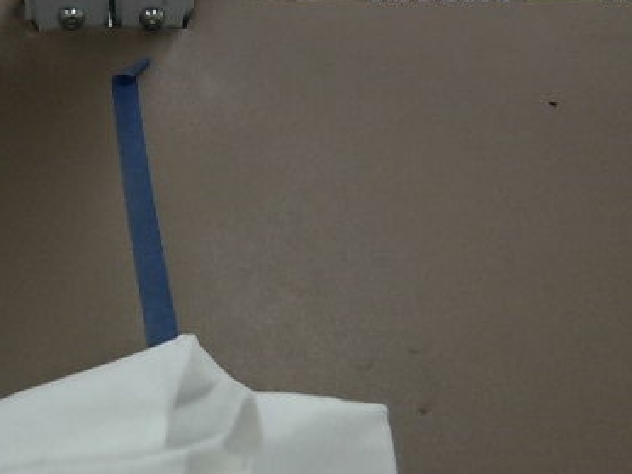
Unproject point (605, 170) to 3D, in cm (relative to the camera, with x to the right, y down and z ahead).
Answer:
(11.9, -2.7, 33.4)

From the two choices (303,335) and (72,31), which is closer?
(303,335)

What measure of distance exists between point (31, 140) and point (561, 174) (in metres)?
0.208

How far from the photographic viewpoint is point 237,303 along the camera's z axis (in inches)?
9.95

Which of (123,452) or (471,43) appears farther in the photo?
(471,43)

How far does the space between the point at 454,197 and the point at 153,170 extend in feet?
0.375

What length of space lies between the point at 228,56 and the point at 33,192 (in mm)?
111

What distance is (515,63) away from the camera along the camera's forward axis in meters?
0.373

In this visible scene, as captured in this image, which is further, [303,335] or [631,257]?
[631,257]

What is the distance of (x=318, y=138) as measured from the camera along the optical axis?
0.313 m

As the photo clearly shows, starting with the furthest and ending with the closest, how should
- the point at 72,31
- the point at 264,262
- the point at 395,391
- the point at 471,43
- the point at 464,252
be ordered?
the point at 471,43 > the point at 72,31 > the point at 464,252 > the point at 264,262 > the point at 395,391

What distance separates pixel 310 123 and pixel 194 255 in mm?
86

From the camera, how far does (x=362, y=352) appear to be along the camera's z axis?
25.0 centimetres

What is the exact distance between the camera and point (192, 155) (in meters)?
0.293

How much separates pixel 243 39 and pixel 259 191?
90 mm

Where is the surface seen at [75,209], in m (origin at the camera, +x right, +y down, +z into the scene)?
(-0.082, -0.009, 0.264)

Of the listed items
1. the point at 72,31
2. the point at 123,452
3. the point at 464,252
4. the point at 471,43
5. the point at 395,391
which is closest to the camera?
the point at 123,452

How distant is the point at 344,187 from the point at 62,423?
0.138 m

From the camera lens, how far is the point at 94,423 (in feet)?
0.701

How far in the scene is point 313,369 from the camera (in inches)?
9.55

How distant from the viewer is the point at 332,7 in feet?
1.230

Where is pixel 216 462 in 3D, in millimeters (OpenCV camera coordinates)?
(-27, 62, 213)

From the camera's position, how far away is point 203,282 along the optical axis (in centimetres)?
25.5
